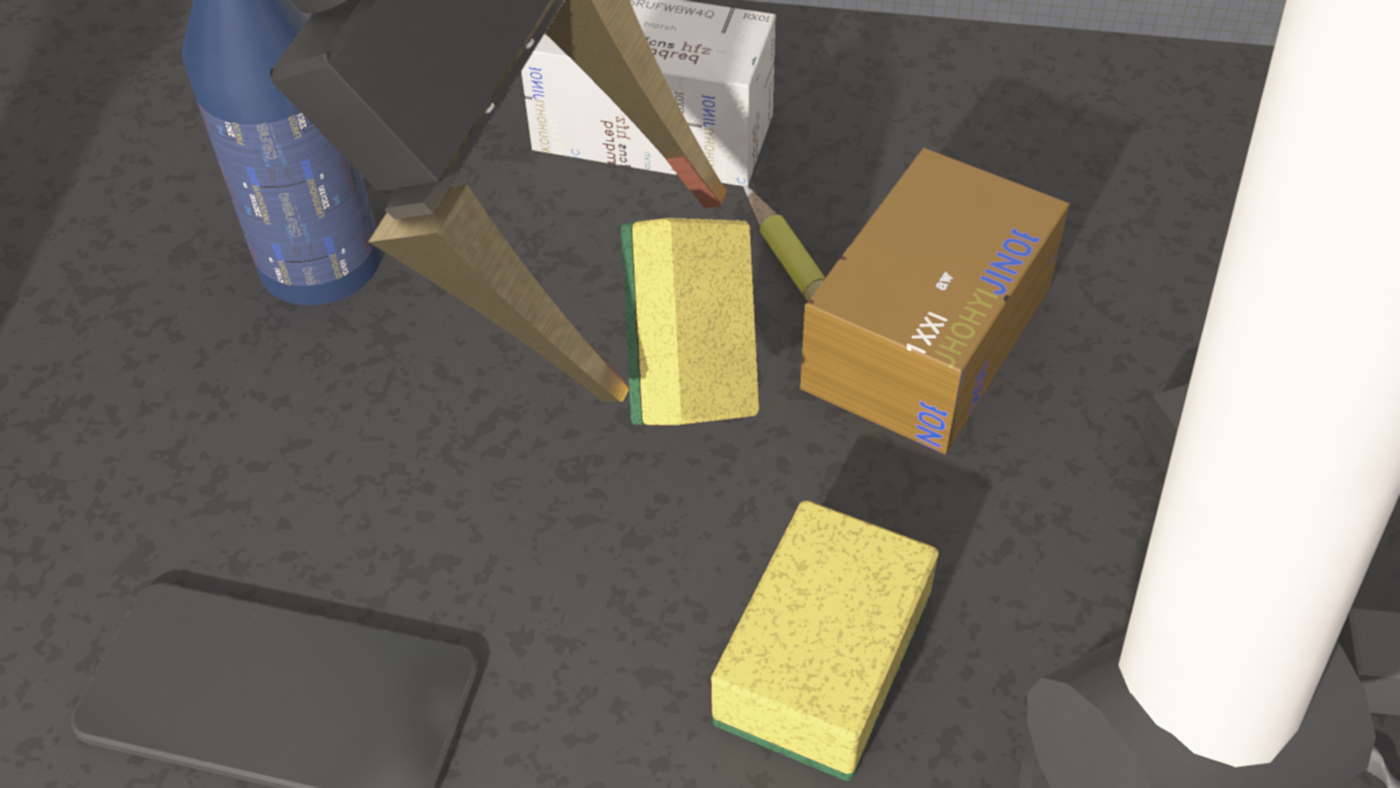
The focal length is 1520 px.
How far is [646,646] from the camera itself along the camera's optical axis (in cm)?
66.4

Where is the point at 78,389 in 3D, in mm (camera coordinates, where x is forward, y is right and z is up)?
(759, -310, 2)

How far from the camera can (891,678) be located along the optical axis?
0.64 metres

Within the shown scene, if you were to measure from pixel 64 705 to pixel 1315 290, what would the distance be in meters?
0.53

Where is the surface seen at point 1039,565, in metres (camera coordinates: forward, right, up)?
(0.686, 0.153, -0.077)

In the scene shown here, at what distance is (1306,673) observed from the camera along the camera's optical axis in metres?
0.46

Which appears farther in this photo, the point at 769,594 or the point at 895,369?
the point at 895,369

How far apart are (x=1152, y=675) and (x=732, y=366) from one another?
0.793 ft

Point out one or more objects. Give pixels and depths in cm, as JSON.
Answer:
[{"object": "marker", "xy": [786, 247], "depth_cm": 79.3}, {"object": "phone", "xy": [275, 694], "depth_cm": 64.3}]

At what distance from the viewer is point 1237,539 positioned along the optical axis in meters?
0.42

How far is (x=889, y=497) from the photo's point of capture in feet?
2.33

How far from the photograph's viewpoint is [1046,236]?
0.73m

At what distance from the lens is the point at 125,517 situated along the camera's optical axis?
71.0 centimetres

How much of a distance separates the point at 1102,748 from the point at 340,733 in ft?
1.02

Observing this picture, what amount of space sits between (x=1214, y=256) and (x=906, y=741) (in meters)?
0.33

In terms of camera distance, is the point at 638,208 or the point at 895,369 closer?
the point at 895,369

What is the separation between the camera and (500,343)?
2.537 feet

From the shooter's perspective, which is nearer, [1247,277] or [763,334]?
[1247,277]
